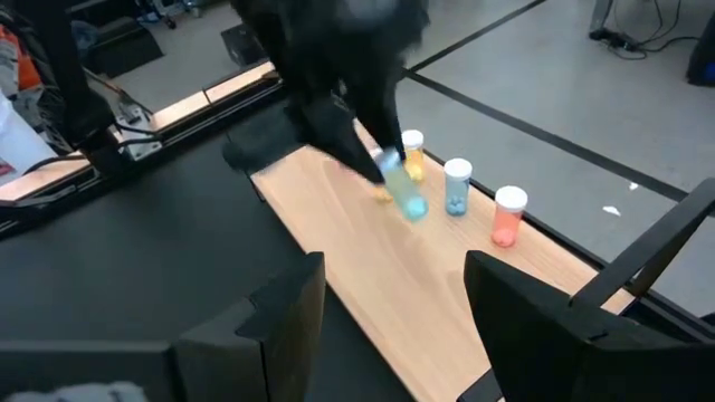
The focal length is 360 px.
Prompt: Would the gripper still be short of the white cap seen at x=512, y=199 after advancing 10 centimetres in the direction it points?
(A) No
(B) Yes
Response: (B)

Prompt: How far in front of the end effector tip, along its axis, is the yellow medicine bottle seen at x=413, y=139?
(A) 31 centimetres
(B) 46 centimetres
Response: (A)

Prompt: left shift needed to align gripper with the white cap seen at x=512, y=199?
(A) No
(B) Yes
Response: (A)

Prompt: For this frame, decide whether the end effector is aligned with the yellow medicine bottle seen at x=413, y=139 to within 3.4 centimetres.
(A) Yes
(B) No
Response: (B)

